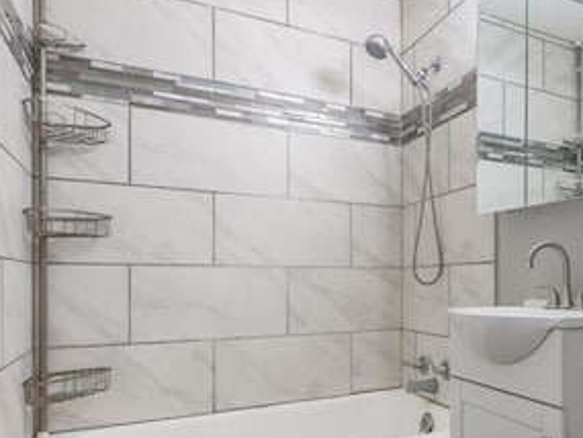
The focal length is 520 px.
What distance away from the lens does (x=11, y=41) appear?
6.06ft

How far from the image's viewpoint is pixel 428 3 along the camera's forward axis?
2.40 meters

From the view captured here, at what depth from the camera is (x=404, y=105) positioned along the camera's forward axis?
2.57 m

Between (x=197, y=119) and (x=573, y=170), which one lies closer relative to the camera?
(x=573, y=170)

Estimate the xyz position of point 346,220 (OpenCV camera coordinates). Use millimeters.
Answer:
(277, 10, 2456)

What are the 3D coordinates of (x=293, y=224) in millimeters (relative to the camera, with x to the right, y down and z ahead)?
(32, 31, 2373)

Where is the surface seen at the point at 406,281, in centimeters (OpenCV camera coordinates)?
(57, 30, 245)

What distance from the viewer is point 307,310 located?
7.74 ft

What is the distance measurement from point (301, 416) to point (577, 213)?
1.44 metres

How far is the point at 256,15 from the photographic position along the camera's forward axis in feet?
7.93

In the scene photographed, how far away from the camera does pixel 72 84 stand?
2208 mm

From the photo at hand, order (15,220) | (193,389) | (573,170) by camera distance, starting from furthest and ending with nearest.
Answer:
(193,389) > (15,220) > (573,170)

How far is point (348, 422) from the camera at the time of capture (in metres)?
2.26

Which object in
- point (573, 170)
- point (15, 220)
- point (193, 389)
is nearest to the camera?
point (573, 170)

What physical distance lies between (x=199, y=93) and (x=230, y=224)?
537 mm

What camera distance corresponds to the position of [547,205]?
1574 millimetres

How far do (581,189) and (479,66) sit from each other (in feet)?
2.32

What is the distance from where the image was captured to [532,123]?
1649 millimetres

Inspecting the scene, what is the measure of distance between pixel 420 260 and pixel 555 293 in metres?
0.95

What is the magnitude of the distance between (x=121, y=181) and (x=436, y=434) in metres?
1.50

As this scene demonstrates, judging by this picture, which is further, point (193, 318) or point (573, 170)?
point (193, 318)

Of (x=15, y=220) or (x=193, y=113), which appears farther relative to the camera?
(x=193, y=113)

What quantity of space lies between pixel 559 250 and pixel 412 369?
118 centimetres
